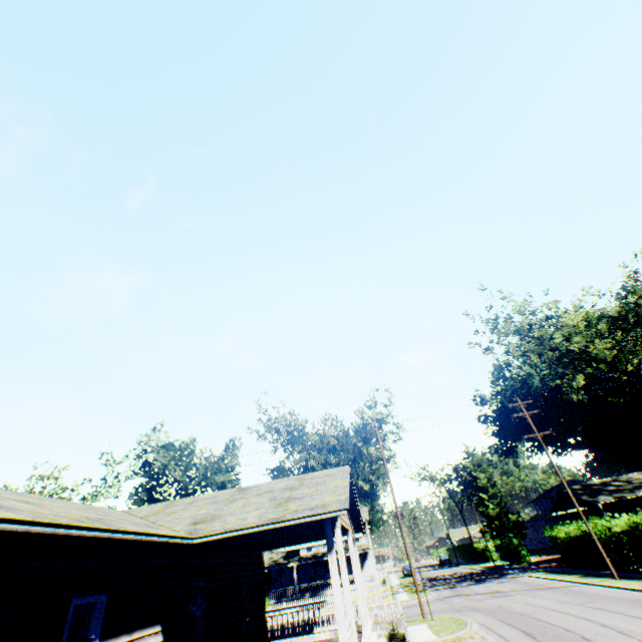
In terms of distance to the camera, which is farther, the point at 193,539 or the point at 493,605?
the point at 493,605

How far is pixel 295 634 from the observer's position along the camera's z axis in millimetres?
15164

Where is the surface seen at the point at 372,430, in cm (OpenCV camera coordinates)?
(629, 1338, 3909)

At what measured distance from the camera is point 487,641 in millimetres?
12781

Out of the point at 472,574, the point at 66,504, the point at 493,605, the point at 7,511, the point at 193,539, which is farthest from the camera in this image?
the point at 472,574

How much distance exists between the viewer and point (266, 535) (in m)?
11.2

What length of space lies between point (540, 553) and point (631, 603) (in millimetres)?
49582

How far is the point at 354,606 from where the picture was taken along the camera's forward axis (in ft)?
95.9

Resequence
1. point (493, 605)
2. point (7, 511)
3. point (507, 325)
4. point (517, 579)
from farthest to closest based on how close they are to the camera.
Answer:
1. point (507, 325)
2. point (517, 579)
3. point (493, 605)
4. point (7, 511)

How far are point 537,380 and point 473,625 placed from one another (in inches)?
2469

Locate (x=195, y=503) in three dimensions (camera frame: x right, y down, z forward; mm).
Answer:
(-5200, 7520, 13258)

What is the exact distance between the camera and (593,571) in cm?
2417

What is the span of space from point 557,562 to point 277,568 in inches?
1385

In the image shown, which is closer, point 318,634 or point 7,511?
point 7,511

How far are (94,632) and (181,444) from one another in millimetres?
82463

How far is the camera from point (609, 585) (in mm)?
18453

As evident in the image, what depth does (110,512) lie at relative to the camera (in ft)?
37.7

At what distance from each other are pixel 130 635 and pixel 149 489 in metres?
79.8

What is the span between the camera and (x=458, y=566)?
2164 inches

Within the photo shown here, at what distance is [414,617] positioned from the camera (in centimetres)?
2016

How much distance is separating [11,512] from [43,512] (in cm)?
139

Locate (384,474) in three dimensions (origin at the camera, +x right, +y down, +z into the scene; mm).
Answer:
(6945, 16789, 35000)

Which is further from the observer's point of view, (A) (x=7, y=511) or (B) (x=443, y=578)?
(B) (x=443, y=578)
